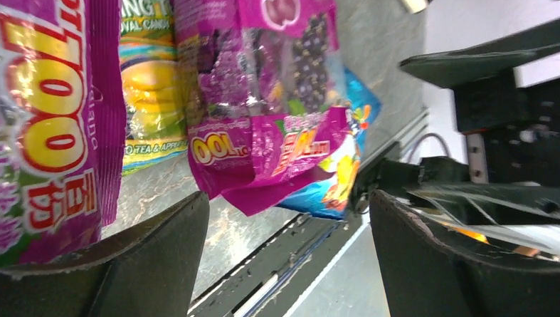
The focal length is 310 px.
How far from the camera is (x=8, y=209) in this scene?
0.274 feet

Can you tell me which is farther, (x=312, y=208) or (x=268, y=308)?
(x=268, y=308)

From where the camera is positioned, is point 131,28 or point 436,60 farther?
point 436,60

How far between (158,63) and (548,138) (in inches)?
10.53

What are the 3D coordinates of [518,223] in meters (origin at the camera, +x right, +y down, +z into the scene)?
(0.157, 0.043, 0.195)

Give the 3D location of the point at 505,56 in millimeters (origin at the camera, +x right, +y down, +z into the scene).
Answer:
(155, -70, 204)

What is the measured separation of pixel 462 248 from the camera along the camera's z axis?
0.255 feet

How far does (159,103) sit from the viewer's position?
7.58 inches

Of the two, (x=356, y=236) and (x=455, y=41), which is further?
(x=455, y=41)

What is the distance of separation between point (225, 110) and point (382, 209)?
103 millimetres

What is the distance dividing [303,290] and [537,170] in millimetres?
310

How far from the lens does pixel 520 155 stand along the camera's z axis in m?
0.224

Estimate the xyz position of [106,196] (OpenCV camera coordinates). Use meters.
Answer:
(-0.071, 0.016, 0.128)

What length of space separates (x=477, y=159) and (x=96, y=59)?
0.875 feet

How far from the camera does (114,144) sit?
0.131 m

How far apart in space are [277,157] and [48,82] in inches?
4.91

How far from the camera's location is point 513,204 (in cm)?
18.3

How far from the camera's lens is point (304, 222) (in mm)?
398

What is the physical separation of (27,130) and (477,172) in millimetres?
284

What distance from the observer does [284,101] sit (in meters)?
0.193

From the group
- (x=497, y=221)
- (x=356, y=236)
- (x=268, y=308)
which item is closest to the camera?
(x=497, y=221)

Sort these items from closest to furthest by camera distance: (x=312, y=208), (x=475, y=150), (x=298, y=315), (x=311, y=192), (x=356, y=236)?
(x=475, y=150), (x=311, y=192), (x=312, y=208), (x=298, y=315), (x=356, y=236)

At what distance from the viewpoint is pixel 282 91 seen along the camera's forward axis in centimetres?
19.1
